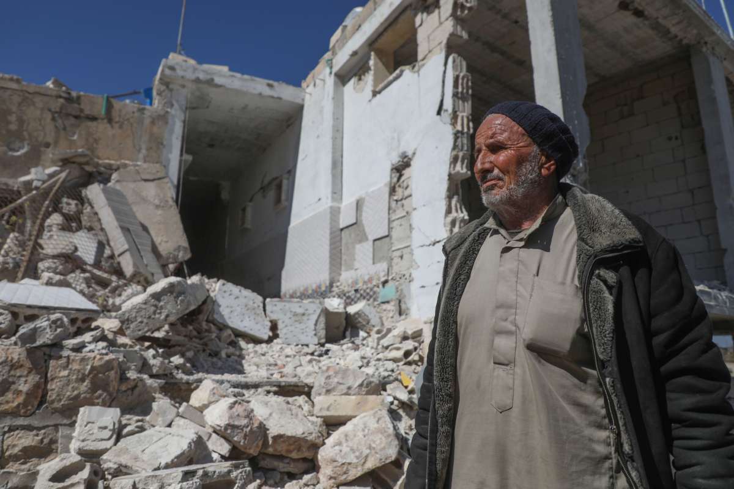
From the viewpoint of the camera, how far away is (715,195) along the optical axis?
7.46 m

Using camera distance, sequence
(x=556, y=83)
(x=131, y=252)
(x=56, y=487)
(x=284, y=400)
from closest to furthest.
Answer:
(x=56, y=487) < (x=284, y=400) < (x=556, y=83) < (x=131, y=252)

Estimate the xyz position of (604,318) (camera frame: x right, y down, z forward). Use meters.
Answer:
(0.61, 0.19, 1.29)

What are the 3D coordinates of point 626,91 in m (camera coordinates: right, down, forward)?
(4.66, -2.75, 8.97)

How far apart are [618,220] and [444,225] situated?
5158mm

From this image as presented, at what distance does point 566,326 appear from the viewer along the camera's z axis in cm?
137

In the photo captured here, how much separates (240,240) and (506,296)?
465 inches

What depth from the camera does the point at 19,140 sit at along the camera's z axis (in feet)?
24.8

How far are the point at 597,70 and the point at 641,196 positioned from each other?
2395 mm

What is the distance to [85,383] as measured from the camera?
3.47m

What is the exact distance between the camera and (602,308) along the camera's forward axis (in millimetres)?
1298

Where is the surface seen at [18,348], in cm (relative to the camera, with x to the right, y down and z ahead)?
(-236, 70, 337)

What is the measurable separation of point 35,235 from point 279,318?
344 centimetres

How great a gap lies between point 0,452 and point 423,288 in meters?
4.83

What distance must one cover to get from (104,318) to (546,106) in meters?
5.14

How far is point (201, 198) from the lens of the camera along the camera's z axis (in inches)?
588

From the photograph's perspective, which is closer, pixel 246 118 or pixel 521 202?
pixel 521 202

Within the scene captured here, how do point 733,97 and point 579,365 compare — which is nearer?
point 579,365

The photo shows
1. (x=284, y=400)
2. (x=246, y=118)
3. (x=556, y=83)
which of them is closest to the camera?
(x=284, y=400)

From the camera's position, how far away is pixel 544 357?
1407mm

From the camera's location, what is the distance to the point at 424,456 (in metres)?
1.63

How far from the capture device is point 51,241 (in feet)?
22.1

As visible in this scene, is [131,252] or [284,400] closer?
[284,400]
